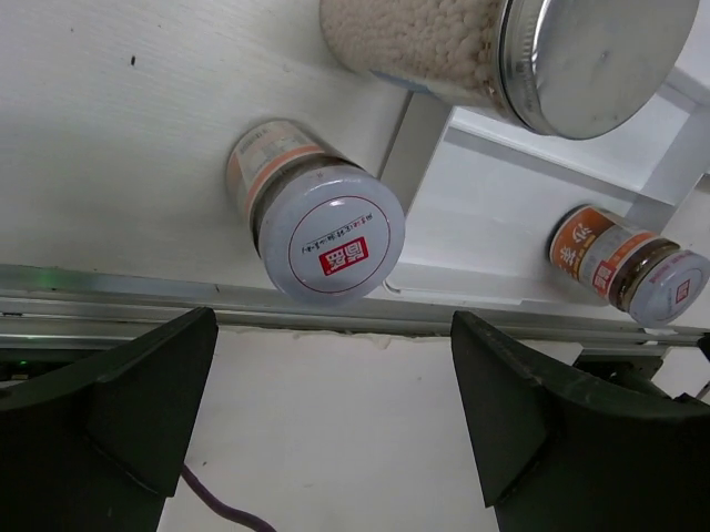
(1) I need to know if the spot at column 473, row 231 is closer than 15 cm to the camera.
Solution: No.
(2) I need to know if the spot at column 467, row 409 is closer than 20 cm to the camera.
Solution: Yes.
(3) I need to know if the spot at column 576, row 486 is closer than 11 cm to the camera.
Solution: Yes.
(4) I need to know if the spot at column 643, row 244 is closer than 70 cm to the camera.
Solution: Yes.
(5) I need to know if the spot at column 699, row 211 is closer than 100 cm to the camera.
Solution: Yes.
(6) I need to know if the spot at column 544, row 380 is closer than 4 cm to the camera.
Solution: No.
